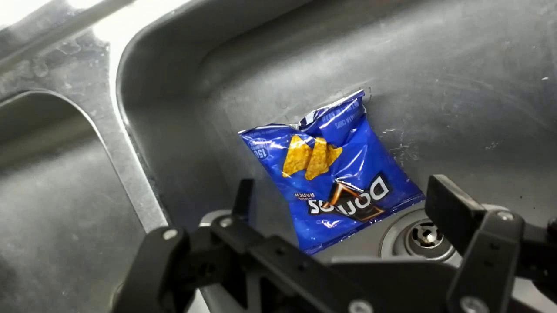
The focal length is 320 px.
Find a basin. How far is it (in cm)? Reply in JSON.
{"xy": [72, 233], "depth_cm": 42.2}
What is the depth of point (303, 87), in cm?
31.1
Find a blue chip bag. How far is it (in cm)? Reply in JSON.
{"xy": [343, 183], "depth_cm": 28.2}
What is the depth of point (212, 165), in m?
0.312
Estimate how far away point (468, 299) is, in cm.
7.0
